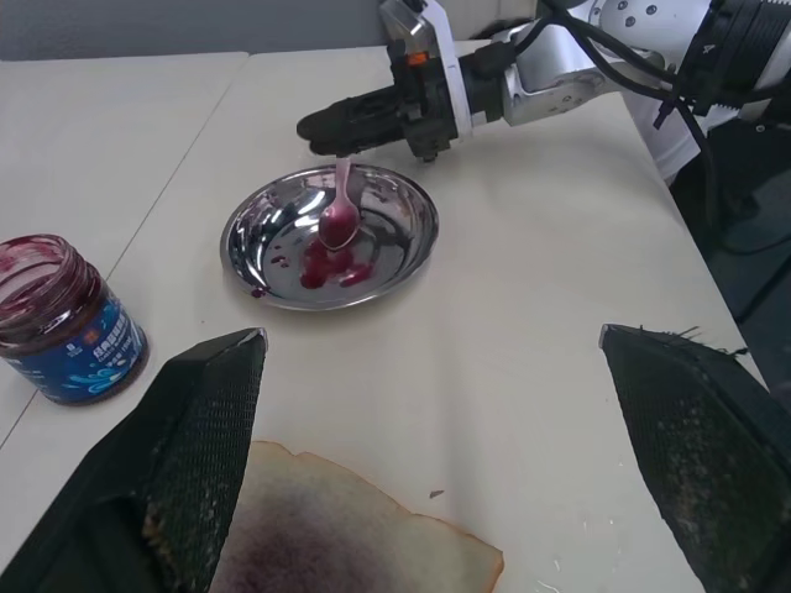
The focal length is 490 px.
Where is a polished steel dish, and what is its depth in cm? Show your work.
Pixel: (273, 252)
Edges: (224, 263), (435, 211)
Size in pixels = sqrt((435 - 224)^2 + (263 - 211)^2) = 217 px
Physical size: about 13.6 cm
Depth = focal length * physical size / size in pixels = 490 * 13.6 / 217 = 30.7 cm
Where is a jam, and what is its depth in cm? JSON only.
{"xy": [69, 336], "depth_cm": 23.0}
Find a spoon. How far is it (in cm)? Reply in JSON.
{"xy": [339, 222], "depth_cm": 33.2}
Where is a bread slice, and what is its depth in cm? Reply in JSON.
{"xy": [314, 530], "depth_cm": 20.0}
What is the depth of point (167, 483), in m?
0.060
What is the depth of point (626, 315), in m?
0.277
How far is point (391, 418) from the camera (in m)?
0.245
